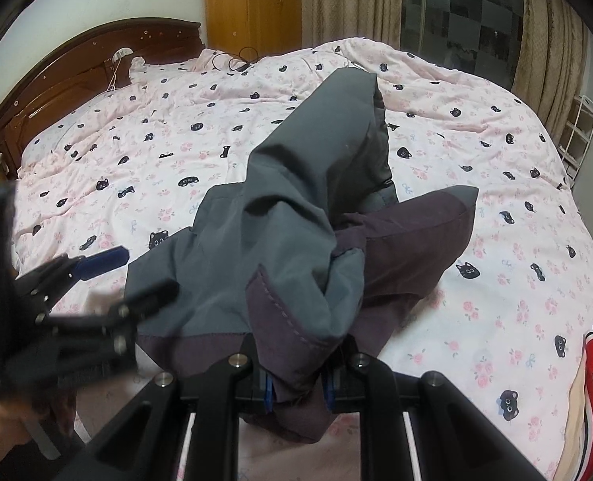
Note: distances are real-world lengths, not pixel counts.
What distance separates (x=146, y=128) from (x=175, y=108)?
0.20 m

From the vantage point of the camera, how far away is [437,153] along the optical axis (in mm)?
399

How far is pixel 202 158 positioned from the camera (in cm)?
40.3

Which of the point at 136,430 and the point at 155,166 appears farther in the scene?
the point at 155,166

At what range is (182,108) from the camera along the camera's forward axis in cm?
68.8

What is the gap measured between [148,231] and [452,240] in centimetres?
31.1

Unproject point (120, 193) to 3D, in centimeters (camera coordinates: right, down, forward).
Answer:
(-29.9, -8.3, 33.3)

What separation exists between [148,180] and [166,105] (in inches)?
22.23

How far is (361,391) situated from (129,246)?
294 mm

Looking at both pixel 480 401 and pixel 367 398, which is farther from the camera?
pixel 480 401

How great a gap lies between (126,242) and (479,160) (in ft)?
2.10

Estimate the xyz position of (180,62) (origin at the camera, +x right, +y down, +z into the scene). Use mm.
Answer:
(-751, -1177, 1150)

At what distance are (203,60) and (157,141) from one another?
919mm

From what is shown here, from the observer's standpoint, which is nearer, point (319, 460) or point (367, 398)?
point (367, 398)

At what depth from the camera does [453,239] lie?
0.13 metres

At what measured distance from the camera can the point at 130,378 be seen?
0.14 meters

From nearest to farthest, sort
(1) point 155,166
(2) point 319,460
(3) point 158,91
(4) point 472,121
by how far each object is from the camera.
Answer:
(2) point 319,460 < (1) point 155,166 < (4) point 472,121 < (3) point 158,91

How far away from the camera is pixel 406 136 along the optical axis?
1.398 feet

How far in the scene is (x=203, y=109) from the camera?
0.65 meters

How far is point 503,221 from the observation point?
0.903 ft

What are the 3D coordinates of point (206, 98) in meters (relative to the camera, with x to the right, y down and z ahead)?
(-0.311, -0.495, 0.705)

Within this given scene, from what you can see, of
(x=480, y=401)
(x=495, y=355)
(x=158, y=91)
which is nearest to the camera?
(x=480, y=401)

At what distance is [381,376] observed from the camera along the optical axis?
0.215 ft
